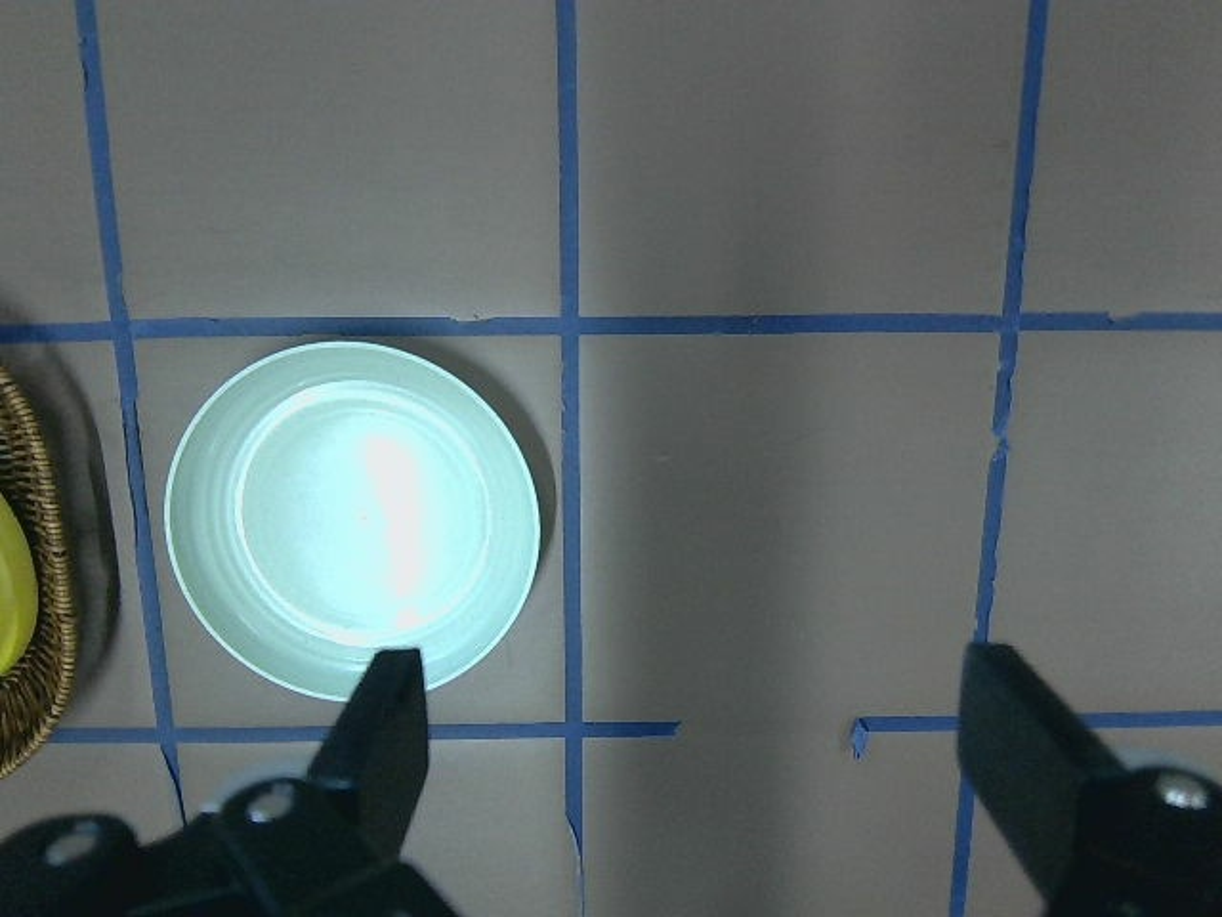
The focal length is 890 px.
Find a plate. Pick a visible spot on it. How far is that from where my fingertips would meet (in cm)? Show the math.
Where the fingertips would meet: pixel (690, 671), depth ≈ 15.9 cm
Plate: pixel (354, 505), depth ≈ 49.4 cm
Forward = object depth − fingertip depth = 49.4 − 15.9 = 33.5 cm
Right of the fingertips ≈ -16.2 cm
Down from the fingertips ≈ -1.0 cm
Straight-line distance = √(forward² + right² + down²) = √(33.5² + (-16.2)² + (-1.0)²) = 37.2 cm
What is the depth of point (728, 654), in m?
0.524
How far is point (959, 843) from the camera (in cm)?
55.5
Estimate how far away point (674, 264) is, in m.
0.476
